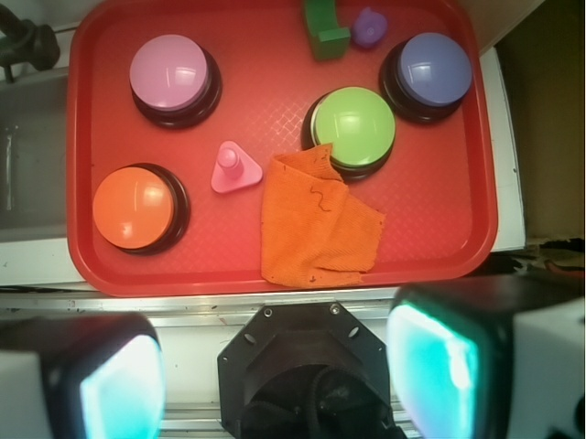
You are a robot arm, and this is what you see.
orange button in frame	yep
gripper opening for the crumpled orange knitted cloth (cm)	11.7
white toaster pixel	not found
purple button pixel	(433, 69)
